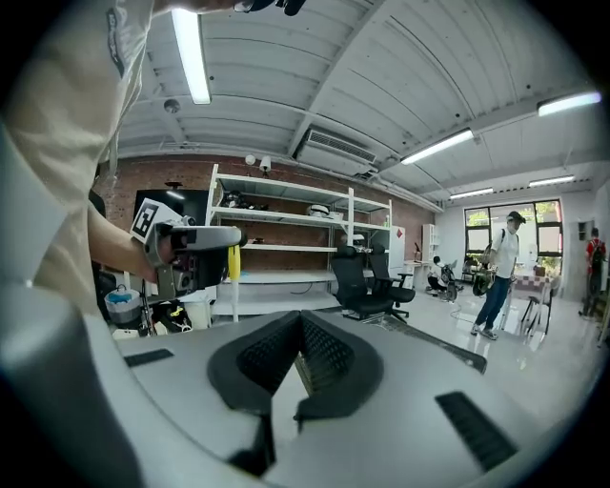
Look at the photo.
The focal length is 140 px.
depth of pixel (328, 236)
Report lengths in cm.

279.0 cm

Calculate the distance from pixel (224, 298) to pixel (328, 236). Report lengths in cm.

211.8 cm

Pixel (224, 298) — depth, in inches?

76.4 in

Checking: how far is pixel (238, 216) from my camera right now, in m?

2.064 m

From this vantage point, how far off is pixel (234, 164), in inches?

86.8 in

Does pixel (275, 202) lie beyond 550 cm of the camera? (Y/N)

N

